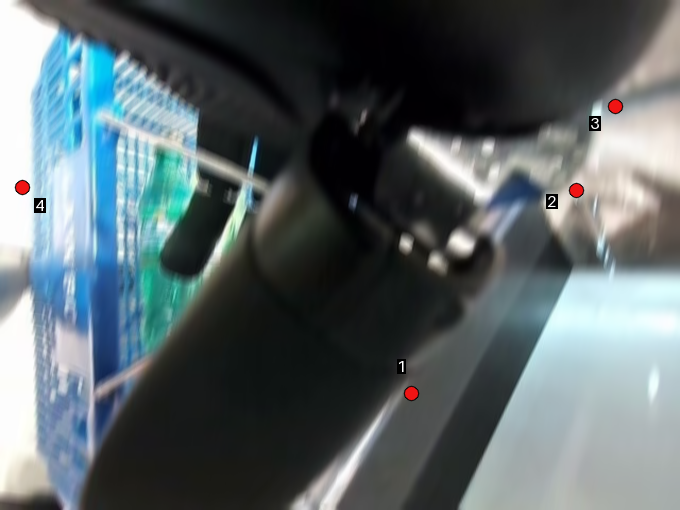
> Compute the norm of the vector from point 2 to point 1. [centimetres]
About 71.4 cm.
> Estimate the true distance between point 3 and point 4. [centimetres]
They're about 108.5 cm apart.
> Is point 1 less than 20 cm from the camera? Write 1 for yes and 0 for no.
0
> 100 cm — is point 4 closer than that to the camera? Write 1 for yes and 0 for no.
1
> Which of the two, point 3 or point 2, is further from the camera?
Point 2 lies farther out.
